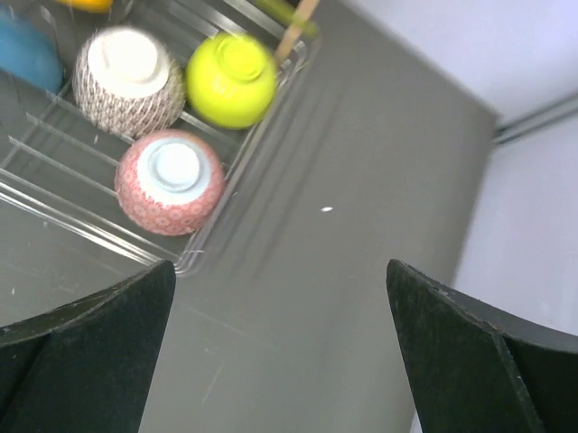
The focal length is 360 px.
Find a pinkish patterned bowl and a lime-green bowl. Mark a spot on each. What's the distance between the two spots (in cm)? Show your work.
Pinkish patterned bowl: pixel (169, 179), depth: about 34.7 cm
Lime-green bowl: pixel (231, 71), depth: about 39.0 cm
Gap in the image plane: about 13.6 cm
Depth gap = 39.0 - 34.7 = 4.3 cm
Total distance = sqrt(gap in the image plane^2 + depth gap^2) = sqrt(13.6^2 + 4.3^2) = 14.3 cm
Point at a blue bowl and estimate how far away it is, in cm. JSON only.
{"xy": [29, 56], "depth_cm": 31.5}
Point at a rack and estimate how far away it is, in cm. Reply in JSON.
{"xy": [59, 161], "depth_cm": 38.8}
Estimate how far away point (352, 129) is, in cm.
53.4
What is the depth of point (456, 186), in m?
0.584
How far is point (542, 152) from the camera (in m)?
0.560
